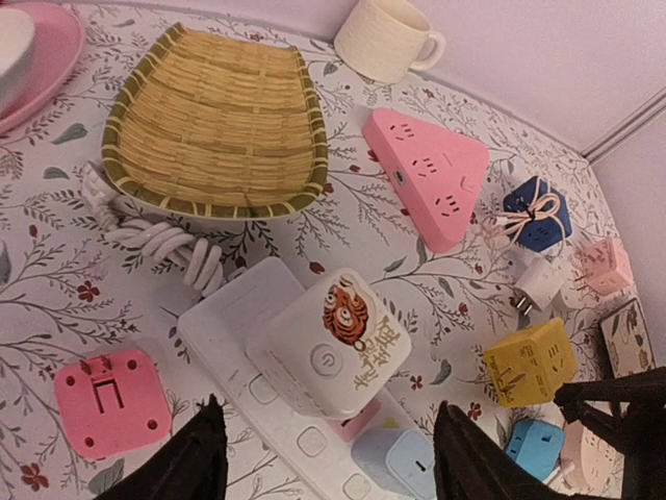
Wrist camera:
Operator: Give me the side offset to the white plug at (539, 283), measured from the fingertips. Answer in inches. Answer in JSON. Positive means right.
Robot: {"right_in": 8.4}
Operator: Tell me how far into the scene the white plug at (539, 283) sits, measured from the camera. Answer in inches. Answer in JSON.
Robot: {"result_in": 12.6}
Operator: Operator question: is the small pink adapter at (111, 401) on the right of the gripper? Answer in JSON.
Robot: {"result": false}
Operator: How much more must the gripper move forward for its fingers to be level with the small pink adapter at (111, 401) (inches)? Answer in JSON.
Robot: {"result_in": 1.7}
